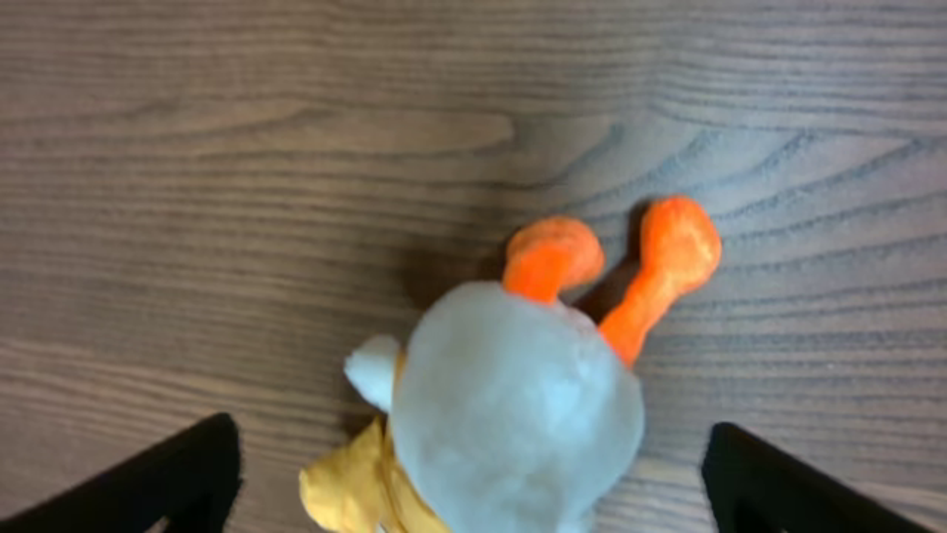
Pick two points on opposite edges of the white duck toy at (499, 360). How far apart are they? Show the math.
True span ≈ 7.3 cm
Edges: (419, 326), (645, 423)
Apparent span = √((645 - 419)² + (423 - 326)²) = 246 px
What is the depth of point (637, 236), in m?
0.18
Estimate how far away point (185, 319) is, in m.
0.22
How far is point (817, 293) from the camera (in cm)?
16.7
